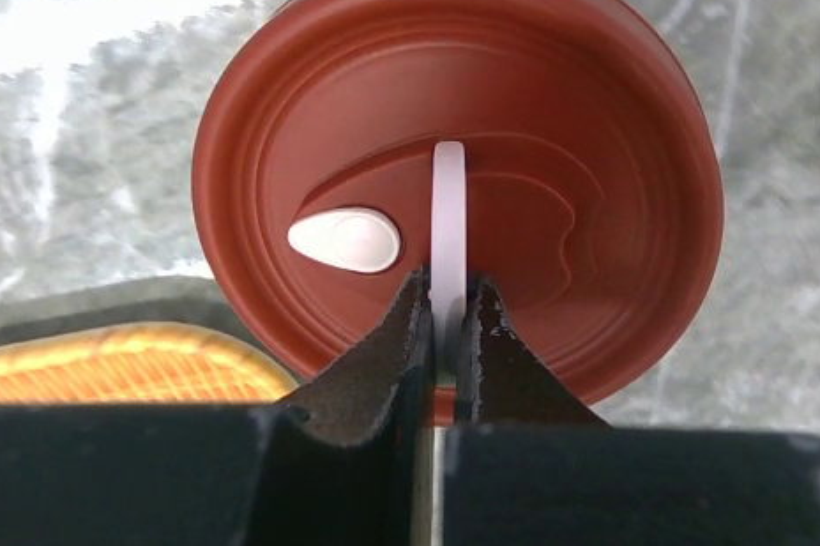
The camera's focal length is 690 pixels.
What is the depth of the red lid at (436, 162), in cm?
13.8
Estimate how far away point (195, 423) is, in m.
0.034
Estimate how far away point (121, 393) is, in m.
0.266
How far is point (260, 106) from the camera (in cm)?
13.6
